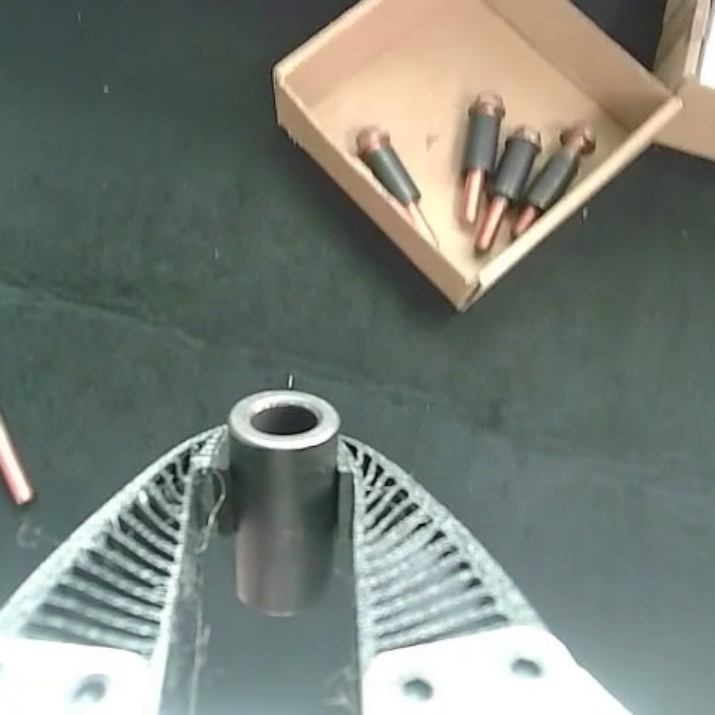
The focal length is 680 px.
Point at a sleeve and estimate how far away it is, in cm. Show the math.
Position in the image: (284, 521)
Edge pixels: (228, 501), (338, 501)
Apparent span = 338 − 228 = 110 px
True span ≈ 2.0 cm
Depth = focal length × true span / apparent span = 680 × 2.0 / 110 = 12.4 cm
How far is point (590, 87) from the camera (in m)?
0.395
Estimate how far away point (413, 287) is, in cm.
37.4
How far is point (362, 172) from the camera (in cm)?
34.0
